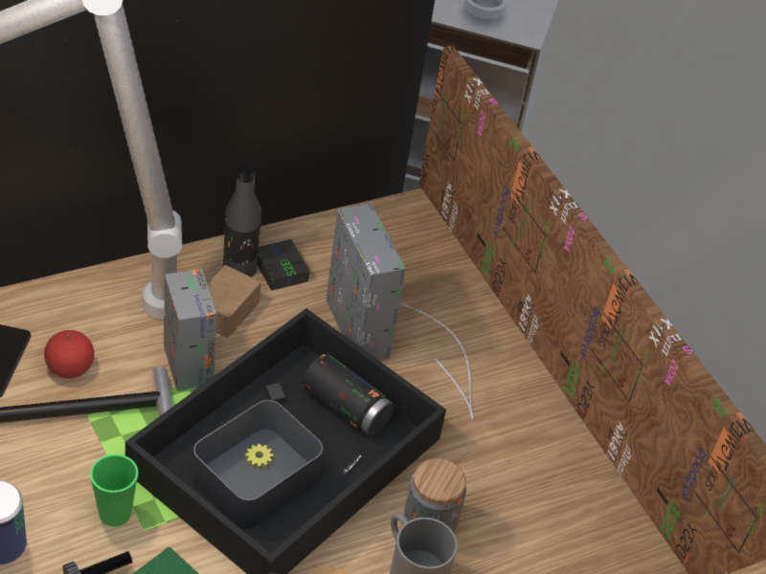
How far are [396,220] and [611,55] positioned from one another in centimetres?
201.8

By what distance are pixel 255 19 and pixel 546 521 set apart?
0.948 m

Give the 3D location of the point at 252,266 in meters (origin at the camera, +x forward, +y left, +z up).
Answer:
(2.546, 0.227, 0.036)

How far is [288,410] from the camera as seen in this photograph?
92.91 inches

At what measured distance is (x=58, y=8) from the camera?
6.642 feet

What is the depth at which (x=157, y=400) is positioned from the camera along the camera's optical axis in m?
2.321

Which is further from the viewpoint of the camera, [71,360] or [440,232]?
[440,232]

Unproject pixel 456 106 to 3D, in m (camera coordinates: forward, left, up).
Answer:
(2.568, -0.128, 0.316)

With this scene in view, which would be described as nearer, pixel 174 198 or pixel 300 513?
pixel 300 513

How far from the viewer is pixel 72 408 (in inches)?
90.12

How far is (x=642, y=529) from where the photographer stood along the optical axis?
2282mm

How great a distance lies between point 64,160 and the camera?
2.473 metres

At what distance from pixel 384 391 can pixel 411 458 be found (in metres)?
0.132

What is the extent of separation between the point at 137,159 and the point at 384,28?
1.896ft

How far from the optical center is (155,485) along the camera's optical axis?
2.196m

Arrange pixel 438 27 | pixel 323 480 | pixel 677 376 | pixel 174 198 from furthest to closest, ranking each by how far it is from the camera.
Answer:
1. pixel 438 27
2. pixel 174 198
3. pixel 323 480
4. pixel 677 376

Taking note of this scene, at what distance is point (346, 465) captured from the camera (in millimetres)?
2297
